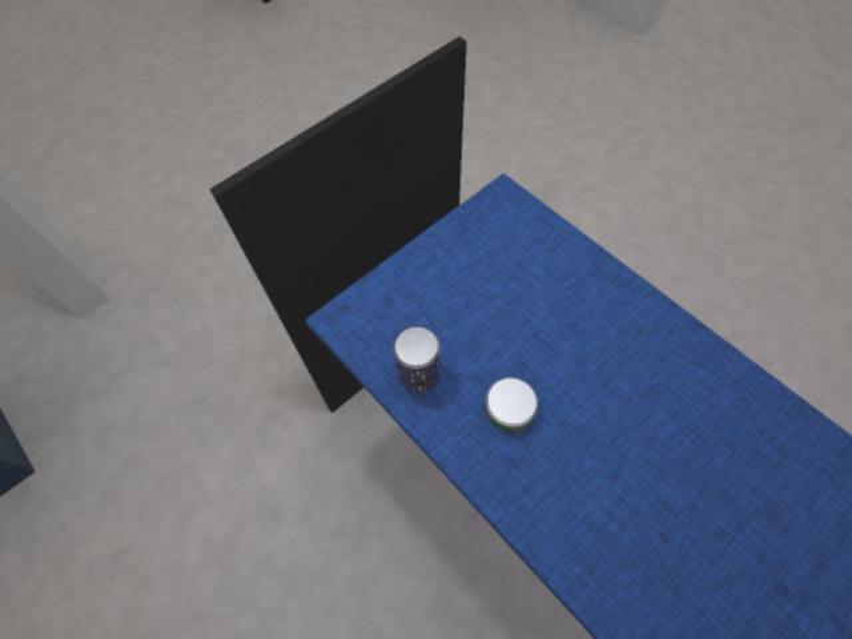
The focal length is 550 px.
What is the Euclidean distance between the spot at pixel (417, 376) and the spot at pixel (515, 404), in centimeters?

17cm.

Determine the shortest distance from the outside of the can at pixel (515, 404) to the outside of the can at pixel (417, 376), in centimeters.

9cm.

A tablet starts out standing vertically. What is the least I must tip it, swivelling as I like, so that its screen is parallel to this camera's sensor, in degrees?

62 degrees.

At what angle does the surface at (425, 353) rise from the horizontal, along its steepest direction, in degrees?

1 degree.

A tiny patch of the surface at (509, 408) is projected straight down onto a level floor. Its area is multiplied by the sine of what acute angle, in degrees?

90 degrees.

